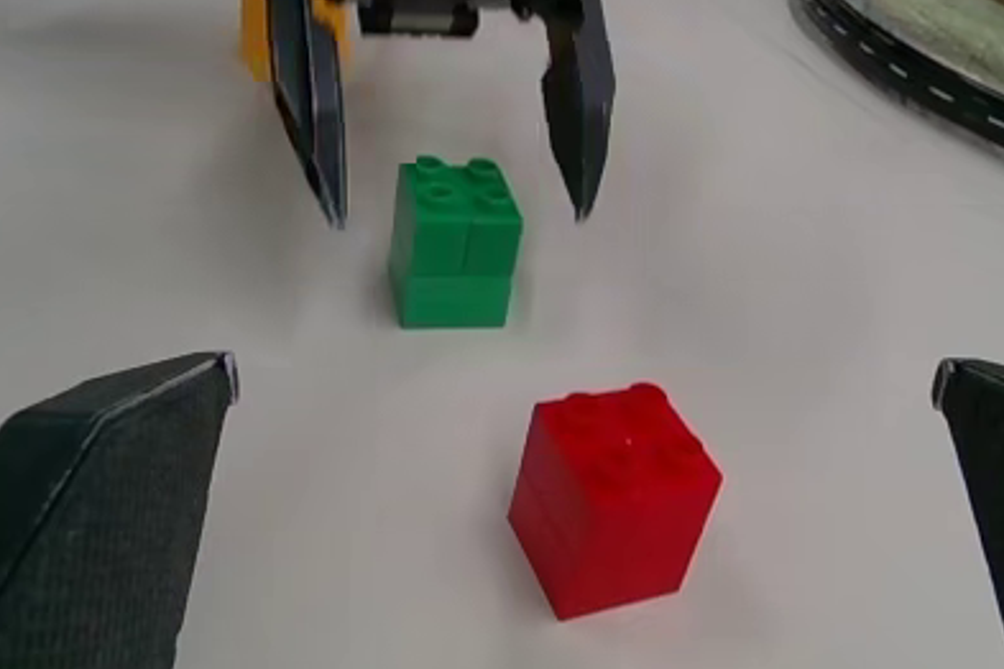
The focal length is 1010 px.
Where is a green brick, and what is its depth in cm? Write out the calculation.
Position in the image: (427, 300)
Opposite edges: (396, 301), (509, 303)
Span in the image = √((509 − 396)² + (303 − 301)²) = 113 px
True span ≈ 3.1 cm
Distance = focal length × true span ÷ span in the image = 1010 × 3.1 ÷ 113 = 27.7 cm
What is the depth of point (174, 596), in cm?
8.4
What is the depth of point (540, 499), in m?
0.208
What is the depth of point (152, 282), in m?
0.273
